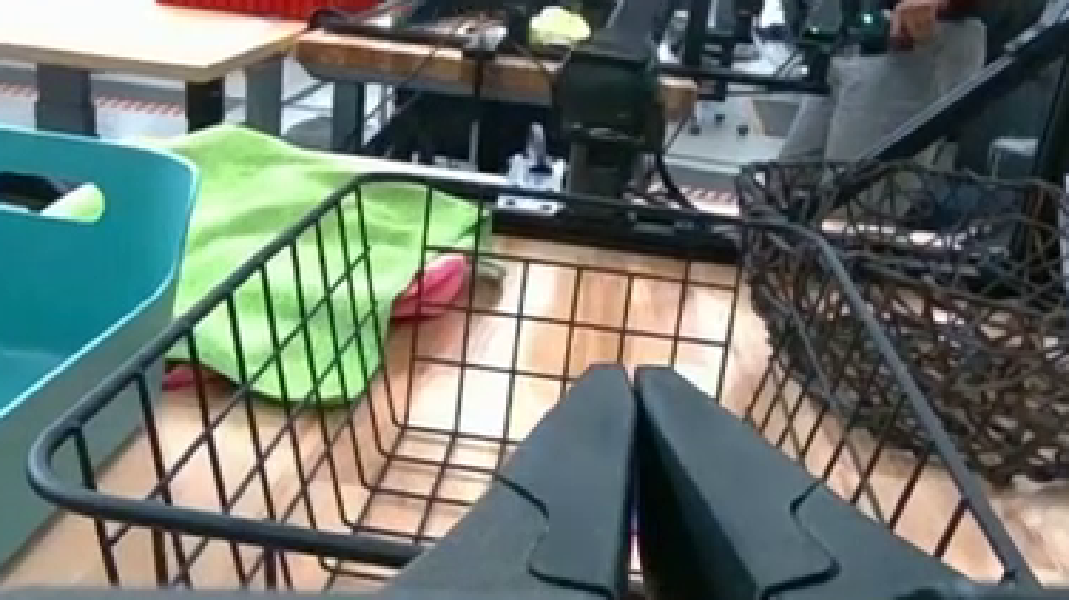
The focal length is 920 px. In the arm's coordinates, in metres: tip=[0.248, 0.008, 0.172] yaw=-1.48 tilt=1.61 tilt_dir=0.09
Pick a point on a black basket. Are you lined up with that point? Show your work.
Black basket: pixel (382, 388)
Spot straight below the gripper: below the picture
Error right in the picture ≈ -0.084 m
Error up in the picture ≈ 0.348 m
Picture right, in the arm's axes = (cos(yaw), sin(yaw)) = (cos(-1.48), sin(-1.48)) = (0.091, -0.996)
Picture up, in the arm's axes = (-sin(yaw), cos(yaw)) = (0.996, 0.091)
Move = error right × picture right + error up × picture up = -0.084 × (0.091, -0.996) + 0.348 × (0.996, 0.091) = (0.339, 0.115) m
New position = tip + move = (0.248, 0.008) + (0.339, 0.115) = (0.587, 0.123) m
Length of the move = √(0.339² + 0.115²) = 0.358 m
Lined up (within 0.02 m)? 0.358 ≥ 0.02, so no
